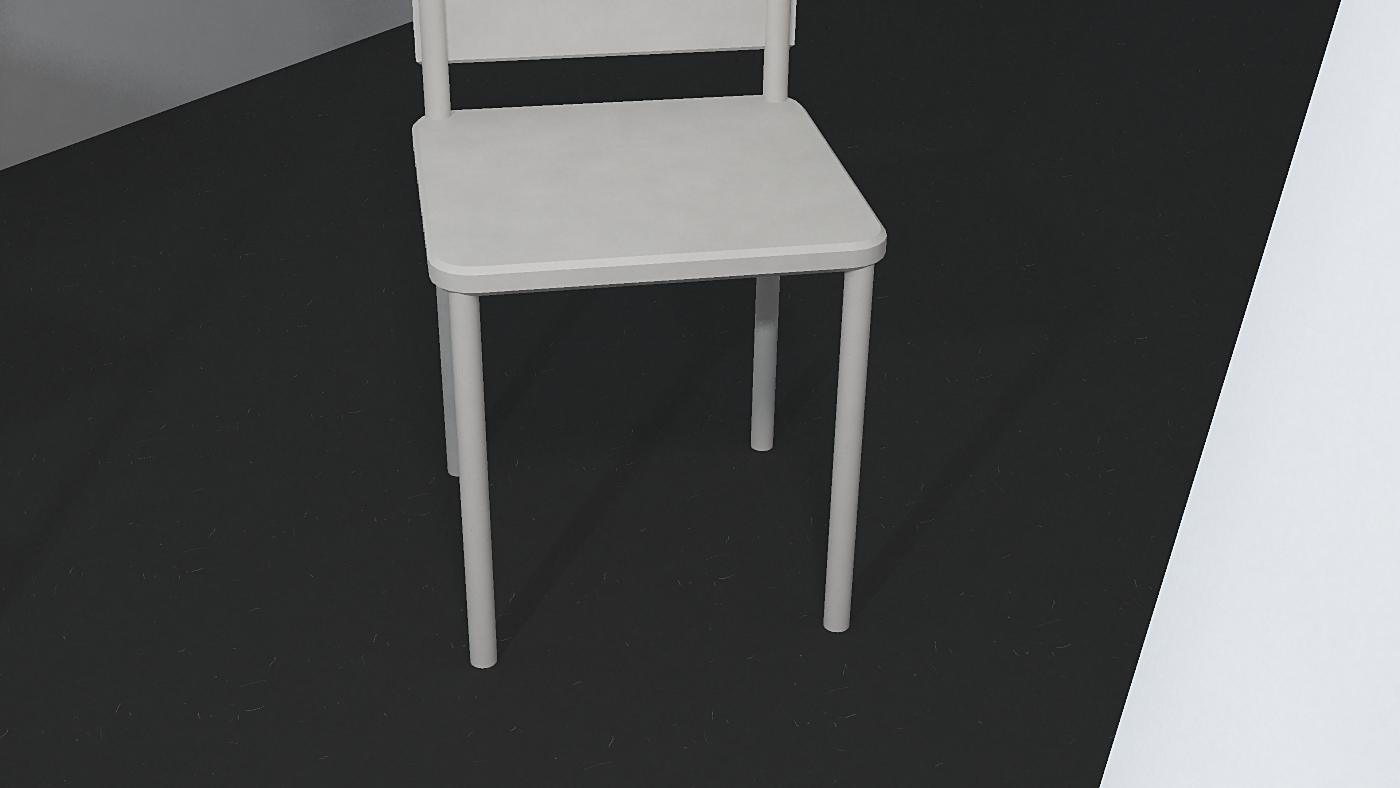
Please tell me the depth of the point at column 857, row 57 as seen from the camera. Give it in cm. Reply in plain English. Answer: The camera is 357 centimetres from the point at column 857, row 57.
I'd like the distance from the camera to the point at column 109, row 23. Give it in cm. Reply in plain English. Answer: 310 centimetres, roughly.
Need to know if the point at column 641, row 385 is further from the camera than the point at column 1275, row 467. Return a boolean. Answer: True
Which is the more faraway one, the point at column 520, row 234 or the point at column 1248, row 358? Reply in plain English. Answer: That's the point at column 520, row 234.
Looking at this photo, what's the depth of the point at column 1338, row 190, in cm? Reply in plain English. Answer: Close to 13 centimetres.
